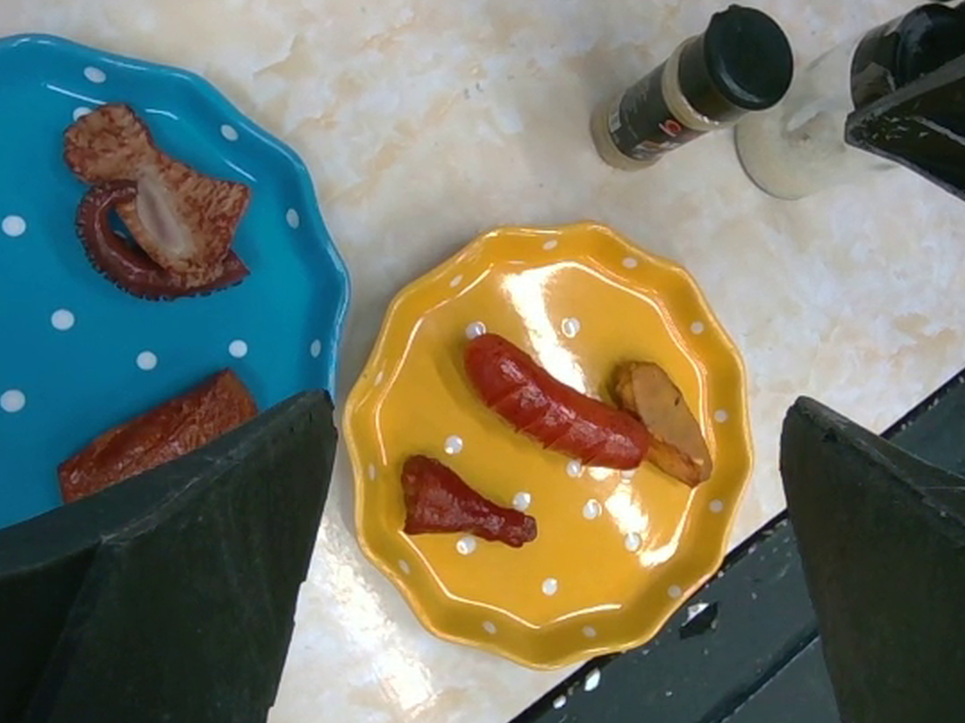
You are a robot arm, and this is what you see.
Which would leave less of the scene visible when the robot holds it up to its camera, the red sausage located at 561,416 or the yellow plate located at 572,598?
The yellow plate
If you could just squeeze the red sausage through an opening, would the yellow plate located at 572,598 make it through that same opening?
No
